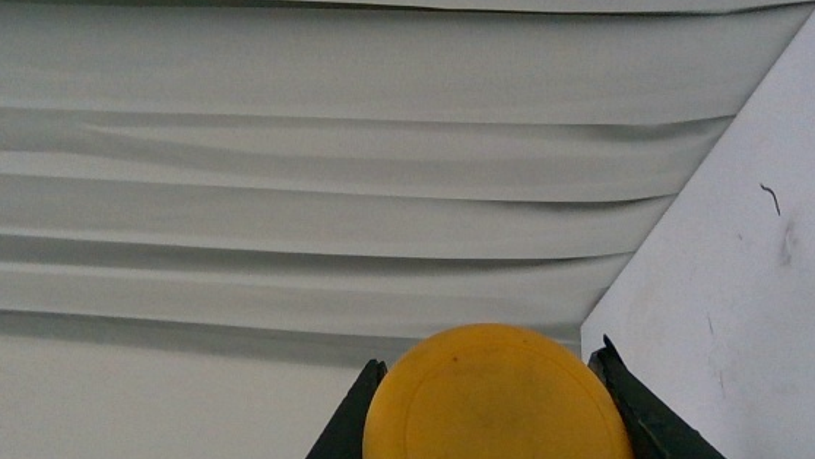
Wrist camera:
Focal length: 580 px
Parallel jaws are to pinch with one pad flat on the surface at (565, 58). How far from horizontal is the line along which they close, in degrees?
~6 degrees.

